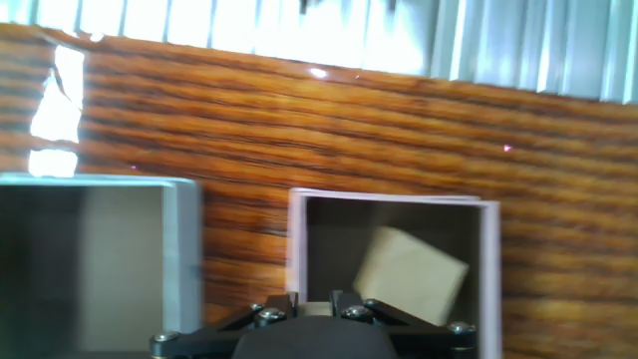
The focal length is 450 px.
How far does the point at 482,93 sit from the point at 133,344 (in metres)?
0.38

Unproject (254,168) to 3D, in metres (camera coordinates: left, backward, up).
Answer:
(0.061, -0.405, 0.007)

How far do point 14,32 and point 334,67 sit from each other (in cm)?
29.0

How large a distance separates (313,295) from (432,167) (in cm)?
15.7

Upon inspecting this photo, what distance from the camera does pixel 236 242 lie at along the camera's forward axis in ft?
1.32

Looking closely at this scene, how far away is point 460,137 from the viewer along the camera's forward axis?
0.41 m

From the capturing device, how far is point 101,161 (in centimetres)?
40.3

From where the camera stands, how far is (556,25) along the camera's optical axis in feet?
1.36

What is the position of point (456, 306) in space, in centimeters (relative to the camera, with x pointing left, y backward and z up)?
(-11.8, -39.7, -11.5)

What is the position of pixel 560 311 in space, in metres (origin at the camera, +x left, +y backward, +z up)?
(-0.213, -0.404, -0.121)

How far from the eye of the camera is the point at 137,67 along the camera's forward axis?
0.41 metres

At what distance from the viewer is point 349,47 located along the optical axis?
0.41m

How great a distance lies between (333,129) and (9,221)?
296mm

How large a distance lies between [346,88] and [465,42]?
0.12 metres

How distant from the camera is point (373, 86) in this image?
0.41 meters

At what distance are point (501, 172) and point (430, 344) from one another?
12.57 inches

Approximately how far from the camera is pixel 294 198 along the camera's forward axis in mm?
400

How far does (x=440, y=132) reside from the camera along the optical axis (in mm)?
409
